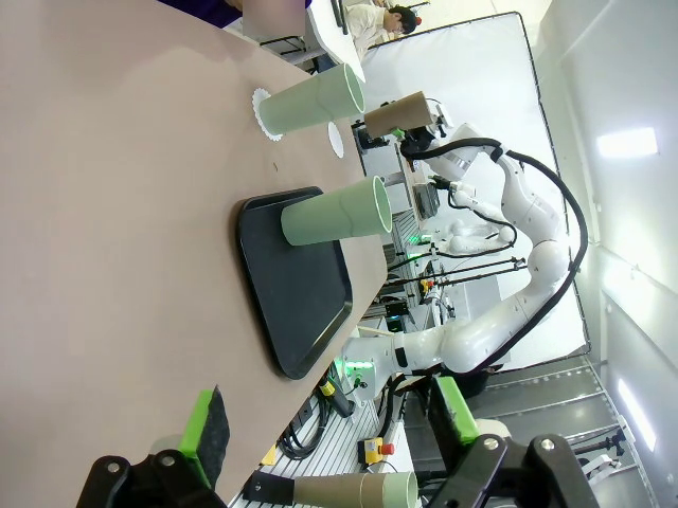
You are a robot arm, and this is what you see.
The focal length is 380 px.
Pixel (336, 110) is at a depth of 0.6 m.
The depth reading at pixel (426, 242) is 2.6 m.
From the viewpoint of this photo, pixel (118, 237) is 0.3 m away.
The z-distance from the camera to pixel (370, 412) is 1.2 m.
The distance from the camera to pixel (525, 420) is 3.4 m.
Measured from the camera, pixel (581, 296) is 3.8 m away.
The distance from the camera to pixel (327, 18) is 1.2 m.
